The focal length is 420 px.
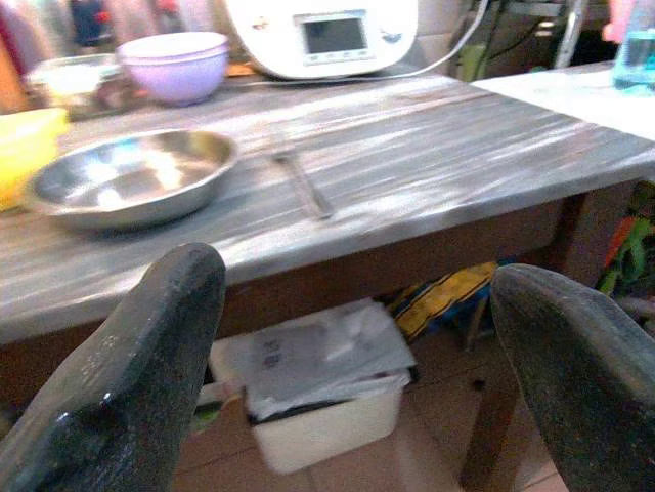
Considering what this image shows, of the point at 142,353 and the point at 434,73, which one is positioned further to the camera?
the point at 434,73

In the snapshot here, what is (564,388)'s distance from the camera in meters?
0.07

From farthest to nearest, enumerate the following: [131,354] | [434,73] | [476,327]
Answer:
[476,327] > [434,73] > [131,354]

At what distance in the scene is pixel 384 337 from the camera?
807 mm

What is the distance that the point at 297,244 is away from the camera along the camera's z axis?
27.8cm

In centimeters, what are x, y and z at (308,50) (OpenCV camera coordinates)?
(-3.9, -28.8, 61.5)

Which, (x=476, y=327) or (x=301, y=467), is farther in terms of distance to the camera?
(x=476, y=327)

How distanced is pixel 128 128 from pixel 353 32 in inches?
14.04

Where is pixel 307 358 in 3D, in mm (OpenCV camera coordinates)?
(-50, 212, 775)

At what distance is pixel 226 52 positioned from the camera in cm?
58.5

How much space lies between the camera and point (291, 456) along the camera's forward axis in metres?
0.84

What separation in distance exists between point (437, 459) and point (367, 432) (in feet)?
0.52

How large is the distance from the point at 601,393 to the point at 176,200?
0.27 meters

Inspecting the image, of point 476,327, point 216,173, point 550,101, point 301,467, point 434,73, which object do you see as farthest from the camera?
point 476,327

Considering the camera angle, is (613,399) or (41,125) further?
(41,125)

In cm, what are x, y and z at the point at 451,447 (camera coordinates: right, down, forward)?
(25.4, 43.9, 89.8)

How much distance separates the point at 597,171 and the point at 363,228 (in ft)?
0.68

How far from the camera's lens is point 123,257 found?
27.5 centimetres

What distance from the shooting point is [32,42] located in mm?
685

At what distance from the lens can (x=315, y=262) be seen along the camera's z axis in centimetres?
28.4

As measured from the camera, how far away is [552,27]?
2.276ft

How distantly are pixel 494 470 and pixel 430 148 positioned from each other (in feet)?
1.96

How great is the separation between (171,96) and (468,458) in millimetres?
783
